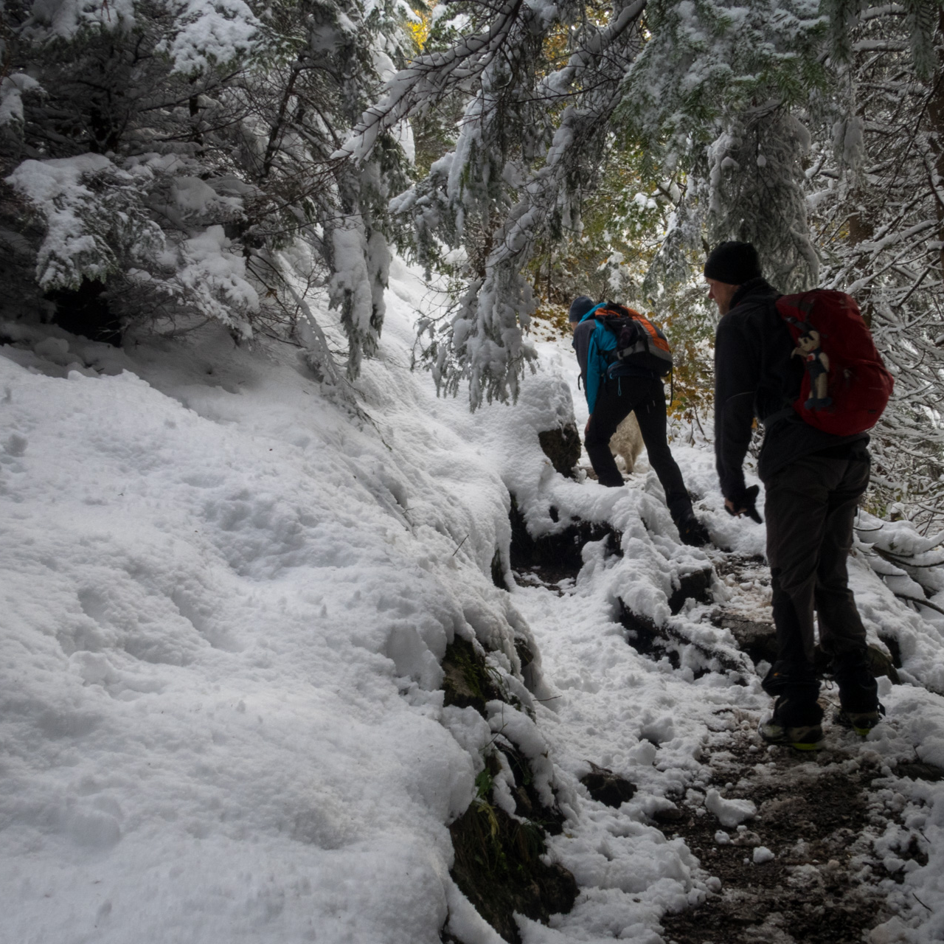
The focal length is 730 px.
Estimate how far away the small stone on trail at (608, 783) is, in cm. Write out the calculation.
Opposite edges: (582, 776), (628, 800)
Physical span ≈ 26.0 cm
Apparent span = √((628 − 582)² + (800 − 776)²) = 52 px
Depth = focal length × physical span ÷ apparent span = 730 × 26.0 ÷ 52 = 365.0 cm
